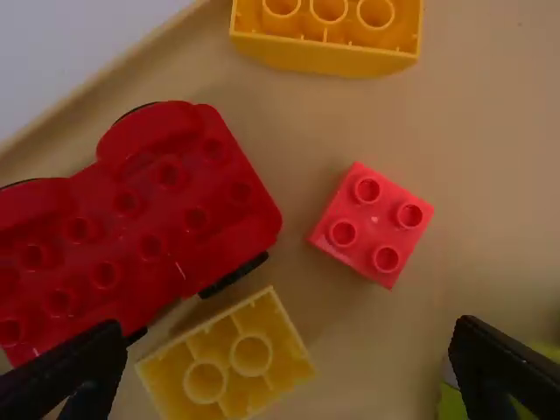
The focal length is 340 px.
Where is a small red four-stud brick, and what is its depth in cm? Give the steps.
Position in the image: (372, 224)
Edge pixels: (331, 201), (414, 249)
Apparent size = √((414 − 331)² + (249 − 201)²) = 96 px
True size ≈ 3.3 cm
Depth = focal length × true size ÷ apparent size = 340 × 3.3 ÷ 96 = 11.7 cm
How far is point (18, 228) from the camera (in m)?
0.10
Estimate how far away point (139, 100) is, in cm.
13.6
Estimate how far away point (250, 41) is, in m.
0.12
